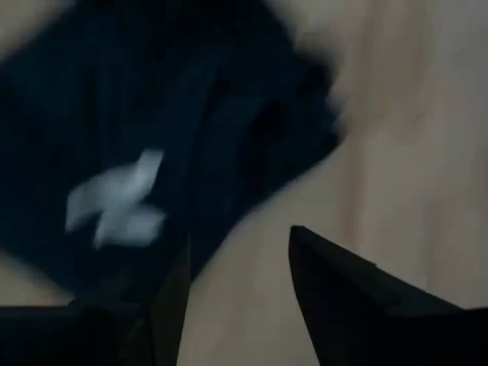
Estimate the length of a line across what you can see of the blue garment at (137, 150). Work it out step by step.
Real size ~ 15.5 cm
Edges: (35, 38), (221, 241)
Size in the image = sqrt((221 - 35)**2 + (241 - 38)**2) = 275 px
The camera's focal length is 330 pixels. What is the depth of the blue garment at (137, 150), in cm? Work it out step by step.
Distance from the camera = focal length * real size / size in the image = 330 * 15.5 / 275 = 18.6 cm
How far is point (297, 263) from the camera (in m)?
0.097
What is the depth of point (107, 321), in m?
0.042
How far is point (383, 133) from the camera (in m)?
0.218
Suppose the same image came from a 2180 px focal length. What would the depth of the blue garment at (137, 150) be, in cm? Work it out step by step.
Distance from the camera = focal length * real size / size in the image = 2180 * 15.5 / 275 = 122.9 cm
